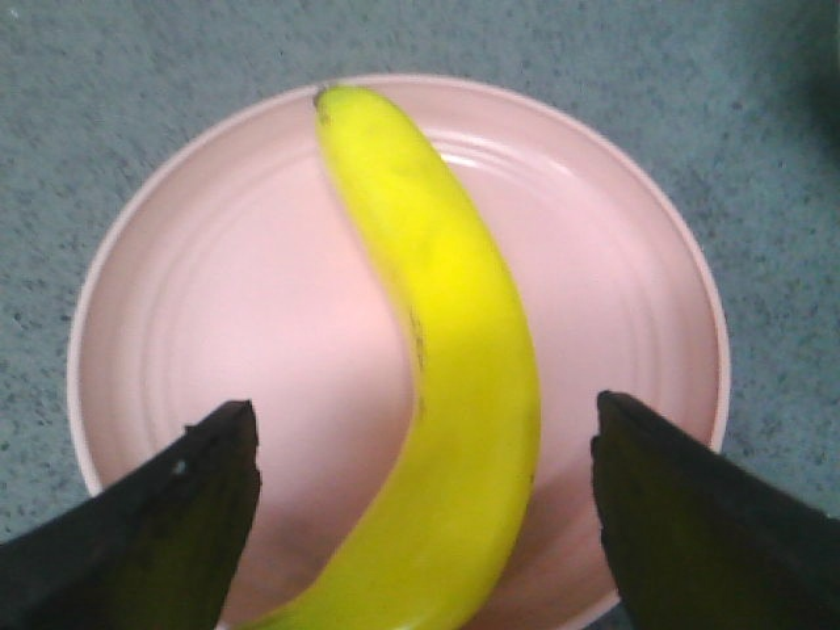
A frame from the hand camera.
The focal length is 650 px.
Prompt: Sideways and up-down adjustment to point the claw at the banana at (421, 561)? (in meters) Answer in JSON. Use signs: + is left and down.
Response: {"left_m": 0.00, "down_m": 0.04}

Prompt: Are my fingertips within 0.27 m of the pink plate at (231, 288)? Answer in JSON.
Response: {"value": true}

